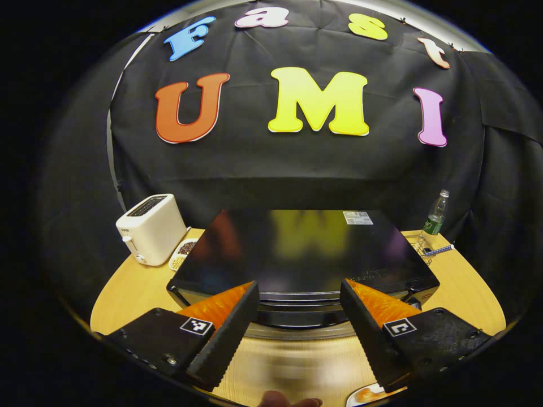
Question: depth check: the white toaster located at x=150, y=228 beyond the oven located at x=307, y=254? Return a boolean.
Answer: true

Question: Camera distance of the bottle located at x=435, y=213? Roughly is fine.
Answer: 0.36m

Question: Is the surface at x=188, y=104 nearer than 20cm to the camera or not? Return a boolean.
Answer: false

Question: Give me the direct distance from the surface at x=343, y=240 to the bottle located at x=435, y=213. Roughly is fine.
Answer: 0.40m

